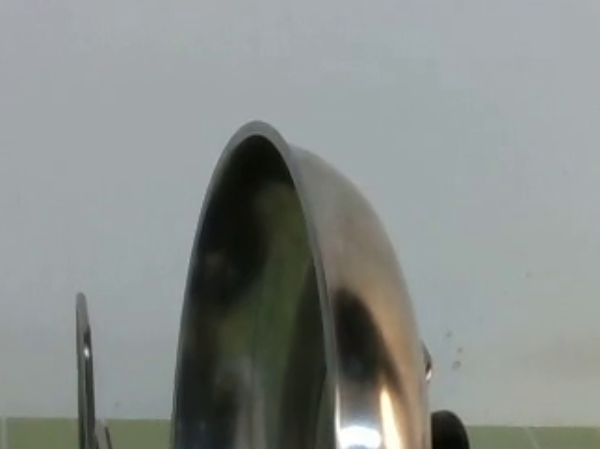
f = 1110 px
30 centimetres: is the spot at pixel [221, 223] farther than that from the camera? yes
